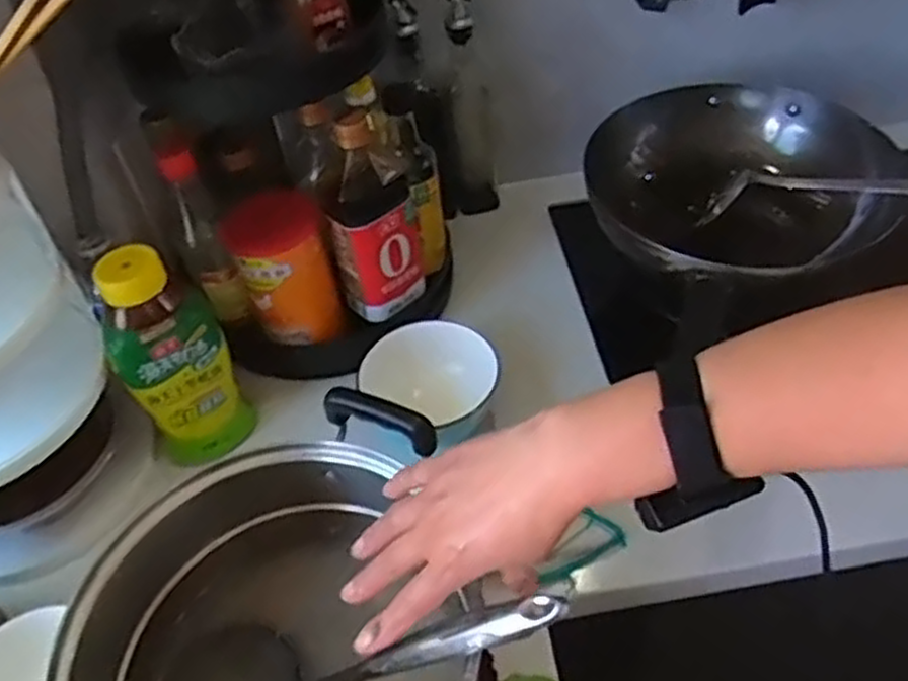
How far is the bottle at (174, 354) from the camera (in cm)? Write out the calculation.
Edges: (115, 248), (220, 458)
Real span ≈ 21.8 cm
Span in pixels = √((220 − 115)² + (458 − 248)²) = 235 px
Focal length ≈ 790 px
Distance = focal length × real span ÷ span in pixels = 790 × 21.8 ÷ 235 = 73.3 cm
